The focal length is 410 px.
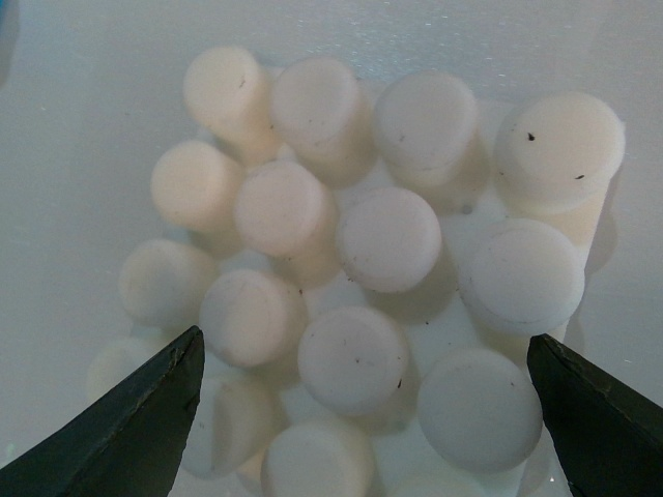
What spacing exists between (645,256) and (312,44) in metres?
0.12

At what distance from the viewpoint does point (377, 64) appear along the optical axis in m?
0.14

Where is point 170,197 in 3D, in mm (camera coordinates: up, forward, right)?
(16, 120, -47)

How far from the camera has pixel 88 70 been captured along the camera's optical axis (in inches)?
6.77

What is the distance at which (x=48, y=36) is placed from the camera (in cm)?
18.1

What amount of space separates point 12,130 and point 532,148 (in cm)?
20.9

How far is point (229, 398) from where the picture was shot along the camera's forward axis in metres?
0.11

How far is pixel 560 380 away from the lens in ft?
0.28

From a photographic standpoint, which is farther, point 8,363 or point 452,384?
point 8,363

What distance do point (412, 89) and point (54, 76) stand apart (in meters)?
0.16

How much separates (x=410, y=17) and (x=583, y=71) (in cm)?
5.6

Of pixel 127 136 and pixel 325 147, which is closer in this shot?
pixel 325 147

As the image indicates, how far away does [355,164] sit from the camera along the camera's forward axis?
0.12 m

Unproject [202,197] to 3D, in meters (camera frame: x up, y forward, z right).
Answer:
(0.016, 0.118, -0.037)

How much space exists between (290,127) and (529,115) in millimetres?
58

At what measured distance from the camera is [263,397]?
0.12 meters

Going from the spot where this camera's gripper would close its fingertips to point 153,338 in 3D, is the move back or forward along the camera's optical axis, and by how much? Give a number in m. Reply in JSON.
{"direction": "forward", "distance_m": 0.023}

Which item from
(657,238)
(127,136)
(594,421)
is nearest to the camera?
(594,421)

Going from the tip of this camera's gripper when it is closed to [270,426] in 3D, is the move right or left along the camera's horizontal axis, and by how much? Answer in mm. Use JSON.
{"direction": "left", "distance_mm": 25}

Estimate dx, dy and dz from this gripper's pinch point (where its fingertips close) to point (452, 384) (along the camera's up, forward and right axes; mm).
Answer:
(-6, -11, 18)

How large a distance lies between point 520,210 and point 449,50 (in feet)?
0.20

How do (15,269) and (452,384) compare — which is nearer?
(452,384)

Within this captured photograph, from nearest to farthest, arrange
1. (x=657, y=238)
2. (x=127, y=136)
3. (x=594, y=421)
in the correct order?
1. (x=594, y=421)
2. (x=657, y=238)
3. (x=127, y=136)

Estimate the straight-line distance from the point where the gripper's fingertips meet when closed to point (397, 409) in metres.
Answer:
0.03

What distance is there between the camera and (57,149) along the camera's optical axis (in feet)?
0.57

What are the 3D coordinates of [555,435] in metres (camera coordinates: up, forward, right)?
(-0.040, 0.089, 0.049)

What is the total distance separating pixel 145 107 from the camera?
6.35 inches
